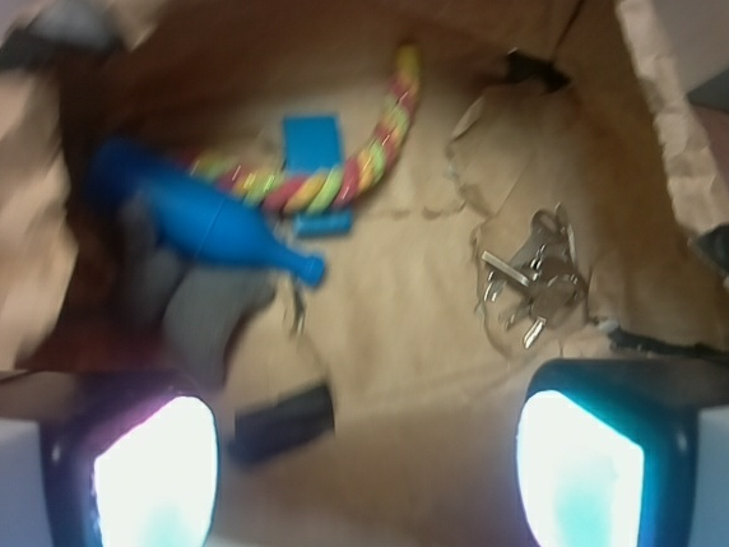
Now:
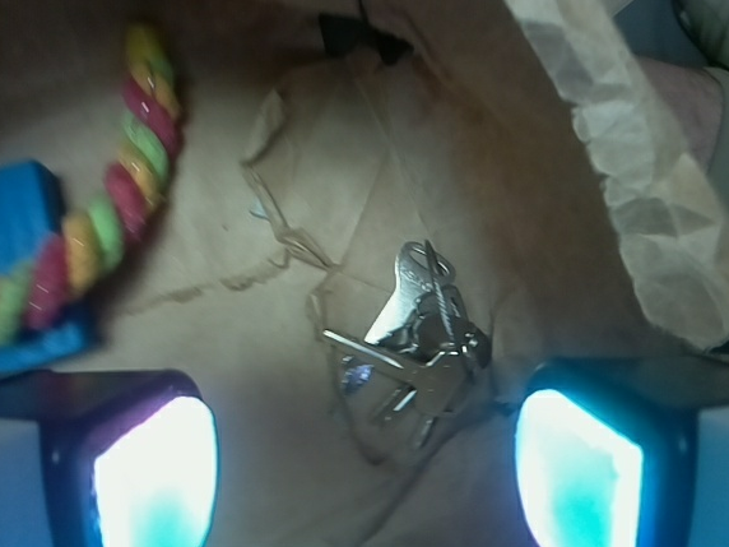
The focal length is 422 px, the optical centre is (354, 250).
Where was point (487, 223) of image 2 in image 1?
[598, 205]
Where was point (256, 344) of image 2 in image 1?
[436, 253]
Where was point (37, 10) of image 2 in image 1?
[354, 27]
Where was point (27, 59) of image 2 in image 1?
[335, 54]
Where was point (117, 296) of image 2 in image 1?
[360, 206]
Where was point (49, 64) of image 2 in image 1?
[346, 59]
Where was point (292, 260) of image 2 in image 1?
[465, 207]
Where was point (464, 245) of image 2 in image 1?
[579, 218]
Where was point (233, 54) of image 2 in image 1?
[450, 71]
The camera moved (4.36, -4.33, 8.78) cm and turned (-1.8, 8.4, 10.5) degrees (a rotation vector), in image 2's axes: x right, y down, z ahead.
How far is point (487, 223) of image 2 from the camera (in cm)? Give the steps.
Same point in image 1: (598, 205)
Lens distortion: small
With the camera's turn undone = (598, 205) rotated by (1.8, -8.4, -10.5) degrees = (510, 159)
Parallax in y = 159 - 223 = -64 px
Pixels from centre = 159 - 250 = -91 px
Depth = (focal length × move down - pixels from centre × move ahead) / parallax = (422 × (-4.33) - (-91) × 8.78) / (-64) = (-1827.26 - (-798.98)) / (-64) = -1028.28 / (-64) = 16.1 cm
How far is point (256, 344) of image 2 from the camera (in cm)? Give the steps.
Same point in image 1: (436, 253)
Lens distortion: small
With the camera's turn undone = (436, 253) rotated by (1.8, -8.4, -10.5) degrees = (371, 231)
Parallax in x = 371 - 256 = 115 px
Pixels from centre = 371 - 354 = 17 px
Depth = (focal length × move right - pixels from centre × move ahead) / parallax = (422 × 4.36 - 17 × 8.78) / 115 = (1839.92 - 149.26) / 115 = 1690.66 / 115 = 14.7 cm
